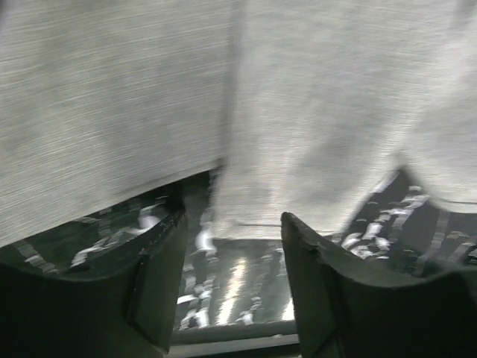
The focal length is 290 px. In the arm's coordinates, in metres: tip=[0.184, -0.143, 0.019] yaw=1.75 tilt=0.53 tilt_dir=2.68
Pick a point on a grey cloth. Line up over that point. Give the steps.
Grey cloth: pixel (356, 89)
Where the gripper would land: (228, 206)
Offset right in the picture ≈ 0.071 m
Offset up in the picture ≈ 0.060 m
Picture right, in the arm's axes = (cos(yaw), sin(yaw)) = (cos(1.75), sin(1.75)) = (-0.178, 0.984)
Picture up, in the arm's axes = (-sin(yaw), cos(yaw)) = (-0.984, -0.178)
Move = offset right × picture right + offset up × picture up = 0.071 × (-0.178, 0.984) + 0.060 × (-0.984, -0.178) = (-0.072, 0.059) m
New position = tip + move = (0.184, -0.143) + (-0.072, 0.059) = (0.112, -0.084) m
Distance to move = √((-0.072)² + 0.059²) = 0.093 m
Already lined up (within 0.02 m)? 0.093 ≥ 0.02, so no
